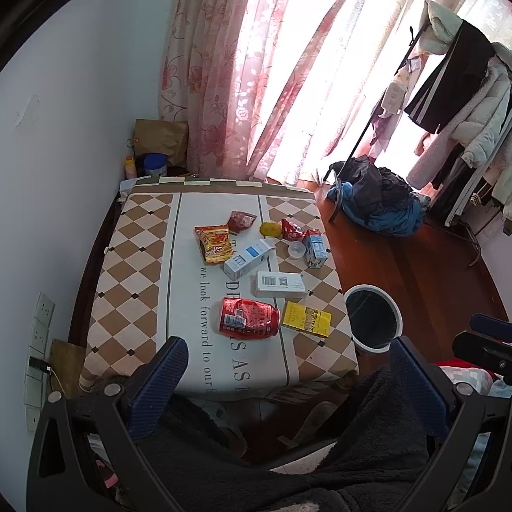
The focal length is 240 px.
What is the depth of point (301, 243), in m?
0.620
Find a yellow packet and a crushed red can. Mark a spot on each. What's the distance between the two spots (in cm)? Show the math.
Yellow packet: at (306, 318), depth: about 49.6 cm
Crushed red can: at (249, 318), depth: about 42.0 cm
Offset across the image: about 10.9 cm
Depth offset = 49.6 - 42.0 = 7.6 cm
Straight-line distance = sqrt(offset across the image^2 + depth offset^2) = sqrt(10.9^2 + 7.6^2) = 13.3 cm
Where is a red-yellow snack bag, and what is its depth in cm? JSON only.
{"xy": [213, 243], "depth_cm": 53.1}
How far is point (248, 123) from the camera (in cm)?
99.1
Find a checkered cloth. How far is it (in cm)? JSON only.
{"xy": [128, 252], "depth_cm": 47.2}
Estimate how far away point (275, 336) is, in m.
0.470
